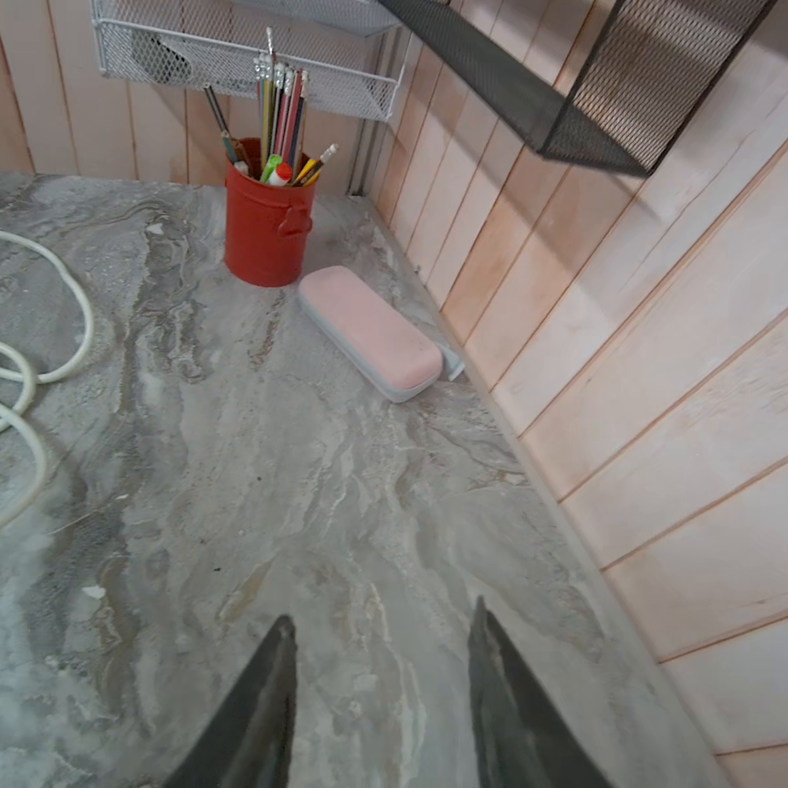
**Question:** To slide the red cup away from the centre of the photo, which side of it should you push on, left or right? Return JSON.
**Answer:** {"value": "right"}

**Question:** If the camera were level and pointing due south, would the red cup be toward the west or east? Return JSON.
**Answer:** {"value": "east"}

